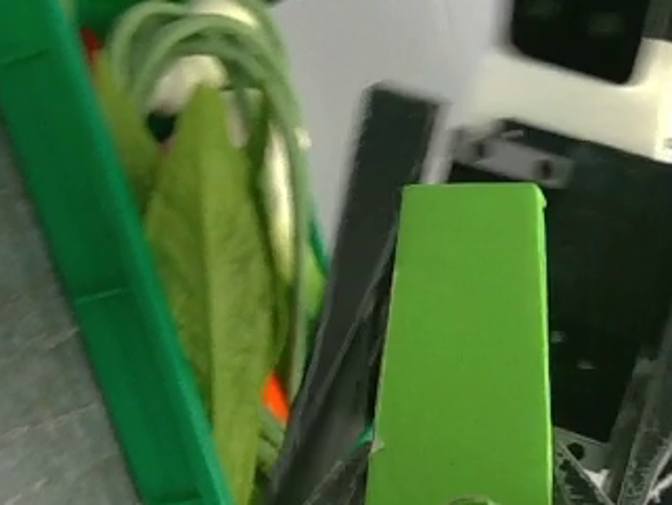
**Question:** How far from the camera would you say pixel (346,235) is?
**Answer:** Looking through the camera, pixel (346,235) is about 0.215 m away.

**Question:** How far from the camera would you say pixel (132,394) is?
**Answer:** Looking through the camera, pixel (132,394) is about 0.471 m away.

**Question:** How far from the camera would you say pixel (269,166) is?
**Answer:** Looking through the camera, pixel (269,166) is about 0.482 m away.

